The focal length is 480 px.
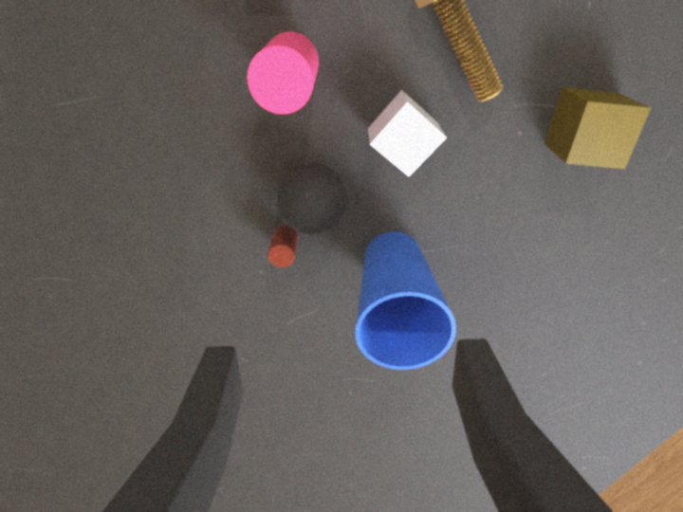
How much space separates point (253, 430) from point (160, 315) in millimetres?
189

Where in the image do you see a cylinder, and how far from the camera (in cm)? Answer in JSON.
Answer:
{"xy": [284, 73], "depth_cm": 28.8}

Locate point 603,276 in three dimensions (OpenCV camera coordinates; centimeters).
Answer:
(24.6, 1.9, 44.8)

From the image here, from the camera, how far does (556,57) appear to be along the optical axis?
348mm

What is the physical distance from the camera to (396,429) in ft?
1.845

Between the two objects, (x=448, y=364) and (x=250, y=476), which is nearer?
(x=448, y=364)

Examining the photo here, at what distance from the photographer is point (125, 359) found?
0.507m

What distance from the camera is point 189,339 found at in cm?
49.2

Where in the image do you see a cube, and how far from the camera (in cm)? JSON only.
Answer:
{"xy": [596, 127], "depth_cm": 33.1}

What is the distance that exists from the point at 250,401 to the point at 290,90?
0.369 meters

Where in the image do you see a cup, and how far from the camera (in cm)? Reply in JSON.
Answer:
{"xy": [402, 318], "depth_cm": 40.4}

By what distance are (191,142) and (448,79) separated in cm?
20.7

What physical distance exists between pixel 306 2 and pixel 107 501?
26.03 inches

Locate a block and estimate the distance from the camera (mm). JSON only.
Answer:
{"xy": [405, 134], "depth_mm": 339}

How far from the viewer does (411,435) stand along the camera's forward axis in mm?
568

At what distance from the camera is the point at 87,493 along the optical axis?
0.633m

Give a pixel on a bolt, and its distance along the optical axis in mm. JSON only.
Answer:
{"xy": [468, 46], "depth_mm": 324}

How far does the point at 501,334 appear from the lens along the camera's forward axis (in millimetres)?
485

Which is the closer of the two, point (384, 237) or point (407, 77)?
point (407, 77)

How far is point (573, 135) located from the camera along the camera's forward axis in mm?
337

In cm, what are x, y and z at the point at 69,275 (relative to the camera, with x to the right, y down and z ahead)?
(-25.7, 1.8, 45.1)

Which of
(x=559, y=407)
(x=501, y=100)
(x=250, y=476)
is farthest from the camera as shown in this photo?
(x=250, y=476)
